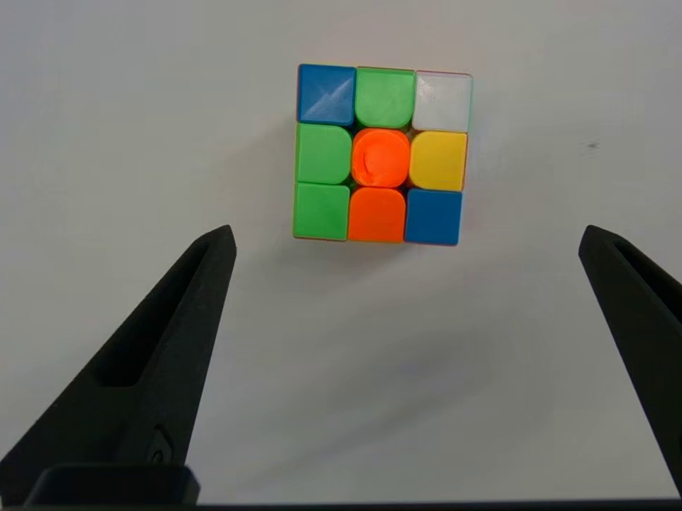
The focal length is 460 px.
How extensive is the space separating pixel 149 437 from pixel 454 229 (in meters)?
0.109

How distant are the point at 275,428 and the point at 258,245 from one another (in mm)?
91

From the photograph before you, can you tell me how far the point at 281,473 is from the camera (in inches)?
9.13

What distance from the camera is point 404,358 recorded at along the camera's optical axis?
0.716 ft

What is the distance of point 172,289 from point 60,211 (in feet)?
0.507

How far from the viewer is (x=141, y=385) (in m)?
0.074

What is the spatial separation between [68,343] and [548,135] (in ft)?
0.799

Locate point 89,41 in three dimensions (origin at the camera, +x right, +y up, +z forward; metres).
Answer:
(-0.107, 0.092, 0.206)

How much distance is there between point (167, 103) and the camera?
0.207 m

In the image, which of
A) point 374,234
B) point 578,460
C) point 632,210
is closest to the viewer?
point 374,234

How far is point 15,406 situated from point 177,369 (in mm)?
206

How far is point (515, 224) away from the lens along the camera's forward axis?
205 millimetres

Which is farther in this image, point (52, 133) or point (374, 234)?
point (52, 133)

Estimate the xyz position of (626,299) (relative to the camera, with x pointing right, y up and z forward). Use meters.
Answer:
(0.061, -0.009, 0.092)

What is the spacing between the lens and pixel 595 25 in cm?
18.9

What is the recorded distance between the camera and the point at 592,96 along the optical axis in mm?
194

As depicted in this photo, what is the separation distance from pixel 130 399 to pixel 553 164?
0.191 metres

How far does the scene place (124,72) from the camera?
0.206 meters

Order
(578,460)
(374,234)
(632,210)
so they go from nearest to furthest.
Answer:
1. (374,234)
2. (632,210)
3. (578,460)

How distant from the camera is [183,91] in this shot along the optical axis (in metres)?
0.206

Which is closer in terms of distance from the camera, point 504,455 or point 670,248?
point 670,248

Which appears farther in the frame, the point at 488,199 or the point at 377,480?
the point at 377,480

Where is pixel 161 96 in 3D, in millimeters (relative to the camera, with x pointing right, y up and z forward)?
(-77, 69, 207)
